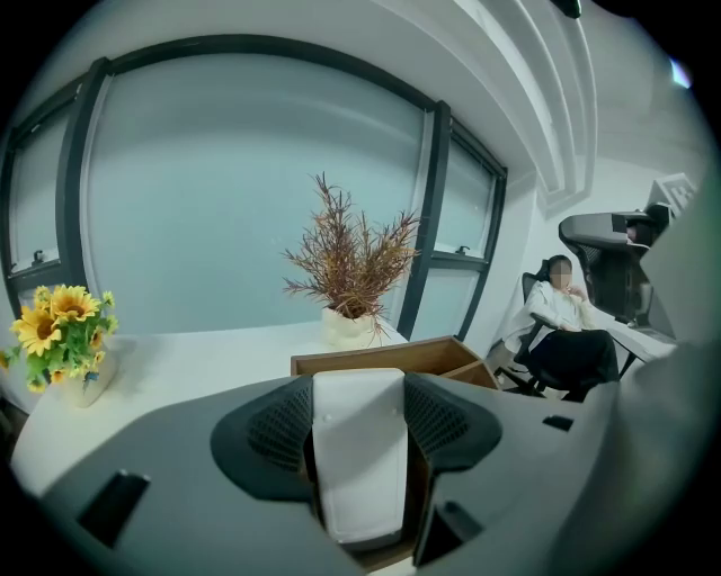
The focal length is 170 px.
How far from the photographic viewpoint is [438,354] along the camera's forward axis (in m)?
0.200

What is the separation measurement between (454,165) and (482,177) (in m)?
0.404

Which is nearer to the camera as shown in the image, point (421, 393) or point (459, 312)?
point (421, 393)

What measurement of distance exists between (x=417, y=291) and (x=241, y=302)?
864 millimetres

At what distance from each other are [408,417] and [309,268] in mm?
267

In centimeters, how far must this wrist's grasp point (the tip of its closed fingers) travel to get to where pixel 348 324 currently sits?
18.1

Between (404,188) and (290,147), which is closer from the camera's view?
(290,147)

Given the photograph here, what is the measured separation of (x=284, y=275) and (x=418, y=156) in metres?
0.877

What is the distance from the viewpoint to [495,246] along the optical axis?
4.079 feet

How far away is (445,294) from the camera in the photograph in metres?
1.220

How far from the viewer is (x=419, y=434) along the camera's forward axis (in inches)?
2.81

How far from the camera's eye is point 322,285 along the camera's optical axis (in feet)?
0.903

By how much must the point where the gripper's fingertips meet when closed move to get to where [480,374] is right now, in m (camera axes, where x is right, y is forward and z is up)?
(0.123, 0.041, -0.038)

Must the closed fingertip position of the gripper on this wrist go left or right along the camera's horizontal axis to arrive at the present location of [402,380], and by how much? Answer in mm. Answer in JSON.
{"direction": "right", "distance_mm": 18}

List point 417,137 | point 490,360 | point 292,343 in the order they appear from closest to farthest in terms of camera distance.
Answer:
1. point 292,343
2. point 417,137
3. point 490,360

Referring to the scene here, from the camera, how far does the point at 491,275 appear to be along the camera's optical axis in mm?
1306

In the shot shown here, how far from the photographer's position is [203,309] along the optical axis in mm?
539

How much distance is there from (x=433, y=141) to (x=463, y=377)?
3.446 feet

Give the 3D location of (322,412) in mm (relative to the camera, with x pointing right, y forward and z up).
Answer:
(-21, 85, -71)

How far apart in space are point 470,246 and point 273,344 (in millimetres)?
1438

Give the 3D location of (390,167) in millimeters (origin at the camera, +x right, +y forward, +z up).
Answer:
(145, 682, 573)

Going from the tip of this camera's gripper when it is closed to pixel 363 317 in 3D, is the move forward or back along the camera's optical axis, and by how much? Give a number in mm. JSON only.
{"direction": "forward", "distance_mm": 177}

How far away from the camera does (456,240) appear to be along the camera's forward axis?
1.073 m

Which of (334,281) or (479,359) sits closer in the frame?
(479,359)

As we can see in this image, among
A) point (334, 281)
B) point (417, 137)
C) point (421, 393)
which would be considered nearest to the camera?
point (421, 393)

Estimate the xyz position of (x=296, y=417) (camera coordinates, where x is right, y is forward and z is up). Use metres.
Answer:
(-0.031, 0.071, -0.064)

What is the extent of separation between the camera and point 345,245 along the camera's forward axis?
10.01 inches
